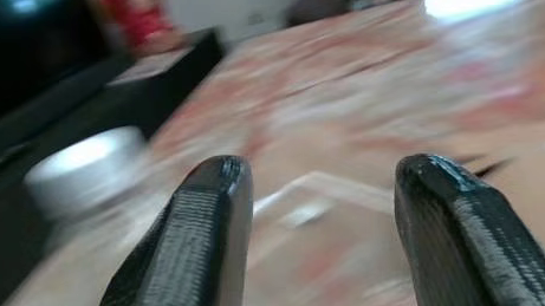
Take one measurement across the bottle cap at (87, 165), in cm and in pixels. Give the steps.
Actual size ≈ 2.4 cm
Opposite edges: (76, 142), (106, 203)
Size in pixels = √((106 - 76)² + (203 - 142)²) = 68 px
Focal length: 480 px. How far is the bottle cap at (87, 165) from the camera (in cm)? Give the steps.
Depth = focal length × actual size / size in pixels = 480 × 2.4 / 68 = 16.9 cm
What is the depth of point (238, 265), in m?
0.08
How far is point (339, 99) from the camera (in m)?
0.54
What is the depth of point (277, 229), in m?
0.34
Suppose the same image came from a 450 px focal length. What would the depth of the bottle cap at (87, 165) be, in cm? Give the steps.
Depth = focal length × actual size / size in pixels = 450 × 2.4 / 68 = 15.9 cm
